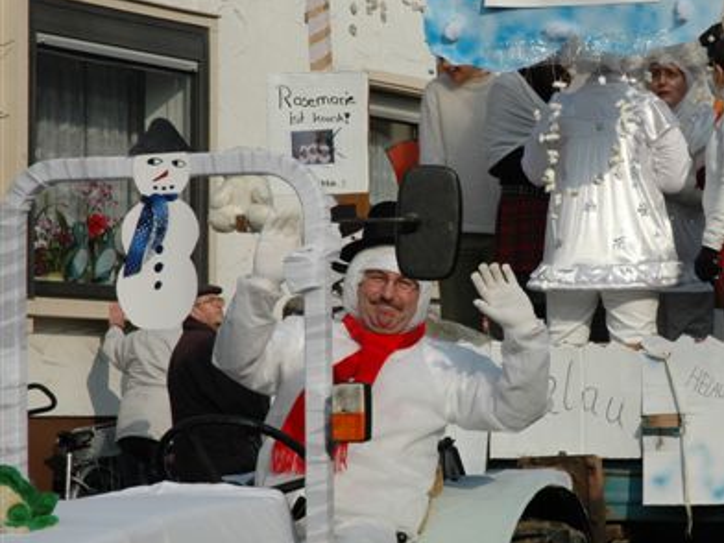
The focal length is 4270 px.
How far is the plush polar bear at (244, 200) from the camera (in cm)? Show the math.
Edge pixels: (209, 204), (273, 204)
Real size ≈ 20.8 cm
Size in the image = 273 - 209 = 64 px
Depth = focal length · real size / size in the image = 4270 · 20.8 / 64 = 1387.8 cm
